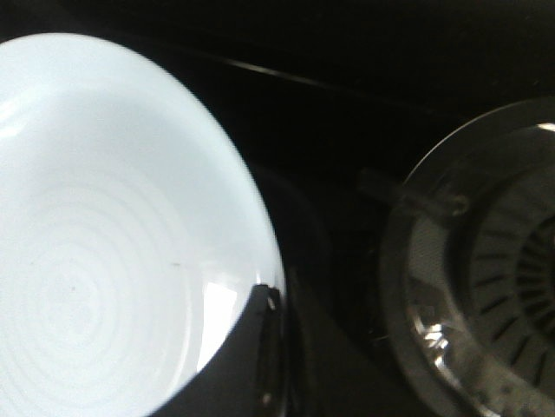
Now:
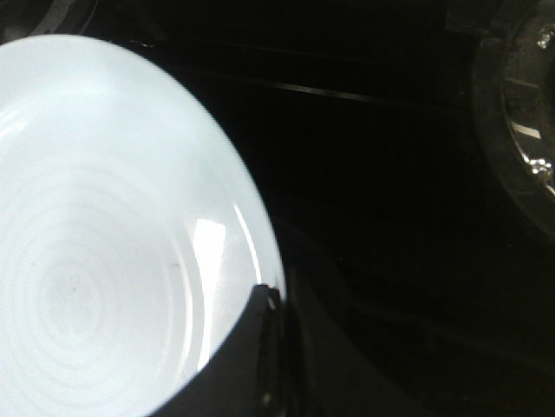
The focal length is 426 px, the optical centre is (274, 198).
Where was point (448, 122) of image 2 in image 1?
[357, 278]
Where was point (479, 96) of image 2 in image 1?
[385, 267]
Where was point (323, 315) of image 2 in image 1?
on the gripper
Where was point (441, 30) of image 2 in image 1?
[360, 174]
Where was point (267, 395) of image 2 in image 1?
on the gripper
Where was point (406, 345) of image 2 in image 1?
out of view
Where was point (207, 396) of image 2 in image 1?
on the gripper
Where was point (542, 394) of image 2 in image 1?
out of view
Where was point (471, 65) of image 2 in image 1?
[382, 227]
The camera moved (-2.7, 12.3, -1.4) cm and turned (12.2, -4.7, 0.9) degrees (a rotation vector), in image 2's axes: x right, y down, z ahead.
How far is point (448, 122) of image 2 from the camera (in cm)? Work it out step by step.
In image 1: (357, 278)
Lens distortion: small
Without the rotation = (357, 278) rotated by (-12.2, 4.7, -0.9) degrees = (403, 378)
Parallax in y = 378 - 122 = 256 px
Pixels from centre = 378 - 198 = 180 px
Depth = (focal length * move down - pixels from centre * move ahead) / parallax = (426 * 12.3 - 180 * (-1.4)) / 256 = (5239.8 - (-252)) / 256 = 5491.8 / 256 = 21.5 cm
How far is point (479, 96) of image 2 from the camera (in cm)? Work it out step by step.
In image 1: (385, 267)
Lens distortion: small
Without the rotation = (385, 267) rotated by (-12.2, 4.7, -0.9) degrees = (433, 366)
Parallax in y = 366 - 96 = 270 px
Pixels from centre = 366 - 198 = 168 px
Depth = (focal length * move down - pixels from centre * move ahead) / parallax = (426 * 12.3 - 168 * (-1.4)) / 270 = (5239.8 - (-235.2)) / 270 = 5475 / 270 = 20.3 cm
